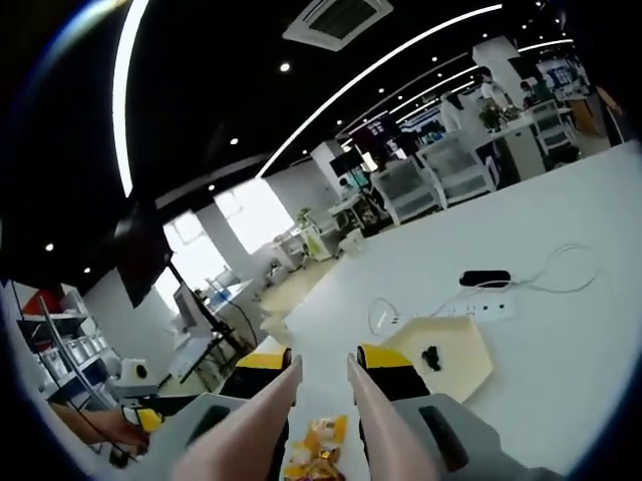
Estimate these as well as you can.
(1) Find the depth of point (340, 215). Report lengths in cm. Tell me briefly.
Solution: Point (340, 215) is at a depth of 374.8 cm.
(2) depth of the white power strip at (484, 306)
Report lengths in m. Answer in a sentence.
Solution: Measured from the camera, the white power strip at (484, 306) is 0.288 m away.
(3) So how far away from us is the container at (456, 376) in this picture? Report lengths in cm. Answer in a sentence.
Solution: The container at (456, 376) appears at a camera distance of 21.2 cm.
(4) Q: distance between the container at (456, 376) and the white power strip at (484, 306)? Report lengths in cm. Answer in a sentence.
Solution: The vector from the container at (456, 376) to the white power strip at (484, 306) has a length of 14.6 cm.
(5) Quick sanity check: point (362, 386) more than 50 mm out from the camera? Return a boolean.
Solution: true
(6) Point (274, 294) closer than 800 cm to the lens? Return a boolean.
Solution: true
